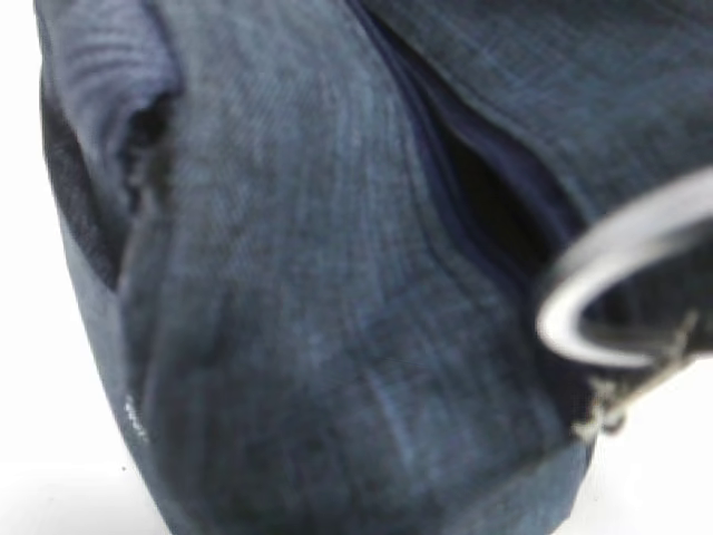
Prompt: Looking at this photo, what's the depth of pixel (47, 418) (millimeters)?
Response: around 243 millimeters

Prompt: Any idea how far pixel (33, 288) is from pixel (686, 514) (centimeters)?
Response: around 31.4 centimeters

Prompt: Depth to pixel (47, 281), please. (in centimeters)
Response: around 28.1 centimeters

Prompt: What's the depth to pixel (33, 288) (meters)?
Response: around 0.279 meters

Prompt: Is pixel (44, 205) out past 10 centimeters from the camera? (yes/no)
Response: yes

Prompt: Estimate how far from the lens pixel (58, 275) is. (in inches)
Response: around 11.1 inches

